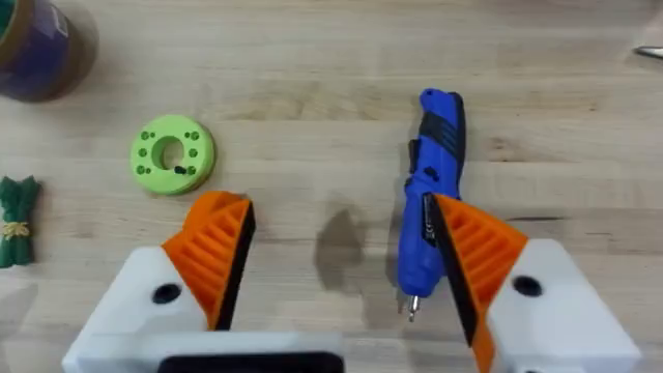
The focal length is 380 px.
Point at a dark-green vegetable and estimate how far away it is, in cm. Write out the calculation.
Pixel: (19, 217)
Edges: (20, 180), (20, 264)
Size in the image = 264 - 180 = 84 px
Actual size ≈ 9.2 cm
Distance = focal length · actual size / size in the image = 380 · 9.2 / 84 = 41.6 cm
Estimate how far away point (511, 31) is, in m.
0.416
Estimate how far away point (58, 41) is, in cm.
41.6
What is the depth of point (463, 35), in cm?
42.0
